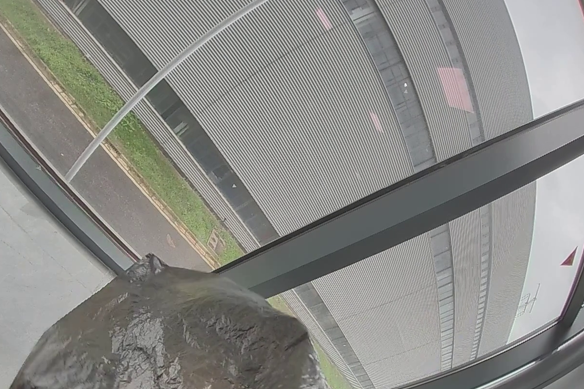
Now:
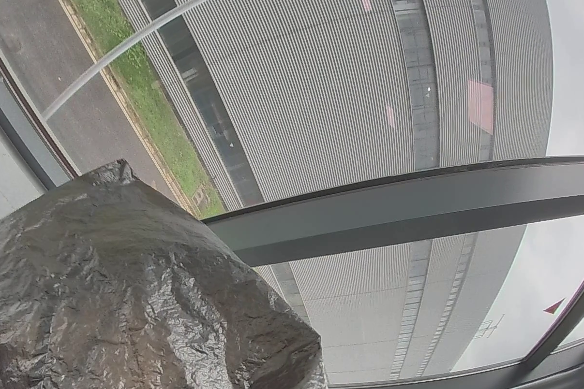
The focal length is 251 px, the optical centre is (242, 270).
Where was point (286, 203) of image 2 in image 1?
[300, 233]
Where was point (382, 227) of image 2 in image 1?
[386, 232]
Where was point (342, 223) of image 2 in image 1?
[353, 237]
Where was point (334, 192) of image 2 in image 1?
[341, 213]
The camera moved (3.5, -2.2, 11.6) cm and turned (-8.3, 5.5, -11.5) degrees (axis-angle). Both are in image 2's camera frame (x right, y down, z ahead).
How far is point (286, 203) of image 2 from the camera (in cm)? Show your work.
Match in image 1: (300, 233)
Lens distortion: small
Without the rotation = (300, 233) rotated by (8.3, -5.5, 11.5) degrees = (286, 206)
Parallax in y = 206 − 203 = 3 px, too small to triangulate
Depth ≈ 61.9 cm
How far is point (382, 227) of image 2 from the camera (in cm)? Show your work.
Match in image 1: (386, 232)
Lens distortion: too large to triangulate
Depth ≈ 47.5 cm
